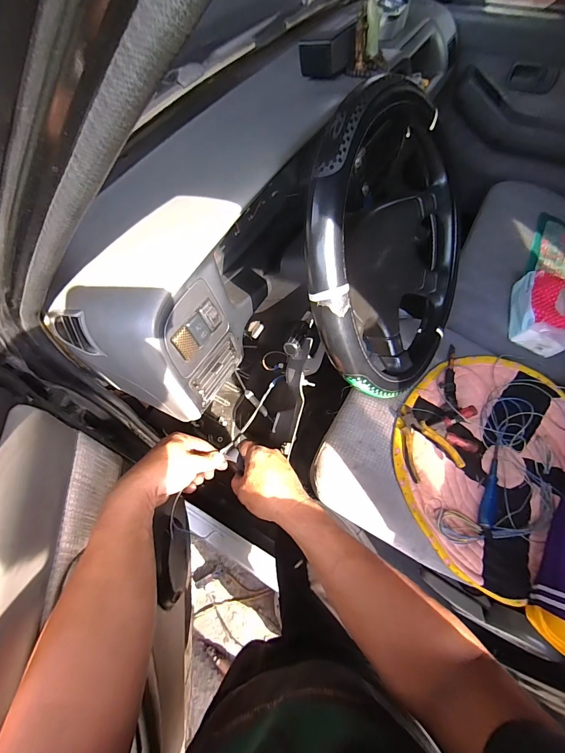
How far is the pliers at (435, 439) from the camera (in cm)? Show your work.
Edge pixels: (399, 415), (419, 481)
Actual span across the view ≈ 13.9 cm
Span in the image = √((419 - 399)² + (481 - 415)²) = 69 px
Focal length ≈ 330 px
Depth = focal length × actual span / span in the image = 330 × 13.9 / 69 = 66.5 cm
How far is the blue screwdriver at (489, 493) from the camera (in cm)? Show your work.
Edge pixels: (496, 446), (485, 530)
Actual span across the view ≈ 17.3 cm
Span in the image = √((496 - 485)² + (530 - 446)²) = 85 px
Depth = focal length × actual span / span in the image = 330 × 17.3 / 85 = 67.2 cm
